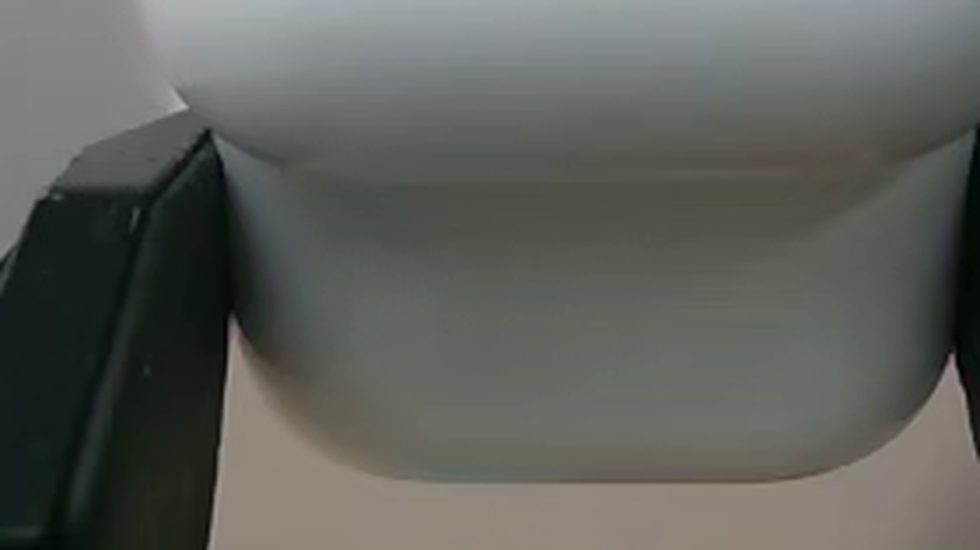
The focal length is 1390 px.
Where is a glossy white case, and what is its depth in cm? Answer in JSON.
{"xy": [593, 99], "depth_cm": 7.7}
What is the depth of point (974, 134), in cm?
9.2
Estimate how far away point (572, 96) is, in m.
0.077
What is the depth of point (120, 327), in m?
0.071
